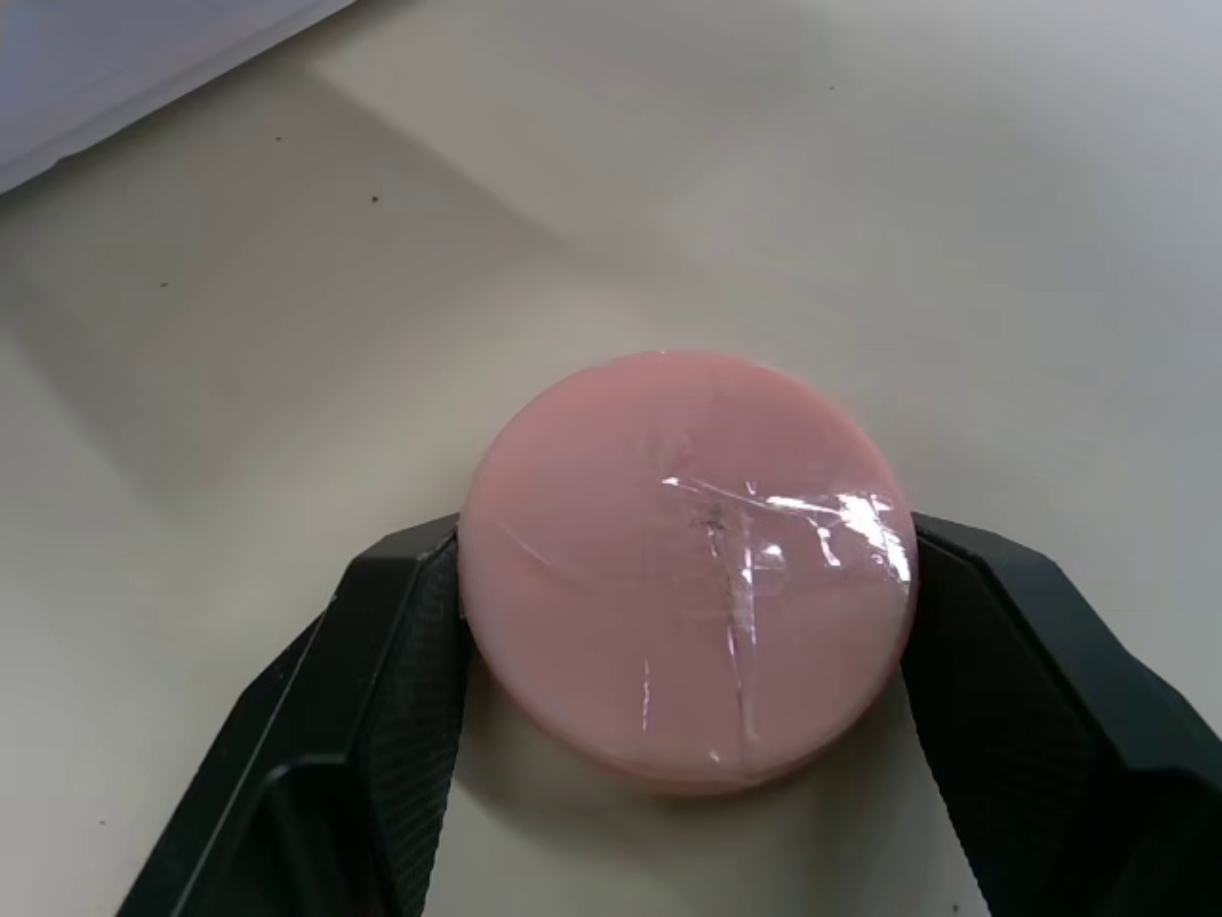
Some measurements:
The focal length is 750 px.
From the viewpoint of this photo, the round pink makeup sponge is 8.3 centimeters away.
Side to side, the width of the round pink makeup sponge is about 5.1 centimeters.
